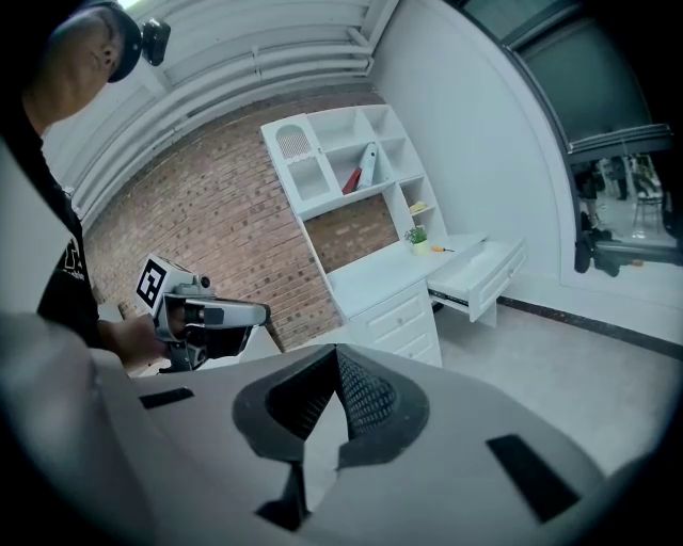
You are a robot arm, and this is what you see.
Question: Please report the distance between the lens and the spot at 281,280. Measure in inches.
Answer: ~46.8in.

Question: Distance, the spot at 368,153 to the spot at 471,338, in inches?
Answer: ~60.9in.

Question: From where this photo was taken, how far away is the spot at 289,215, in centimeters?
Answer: ~115.9cm.

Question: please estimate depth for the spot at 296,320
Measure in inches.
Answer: ~48.6in.

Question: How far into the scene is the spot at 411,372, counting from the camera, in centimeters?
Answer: ~6.4cm.

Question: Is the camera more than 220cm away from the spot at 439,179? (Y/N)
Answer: N.

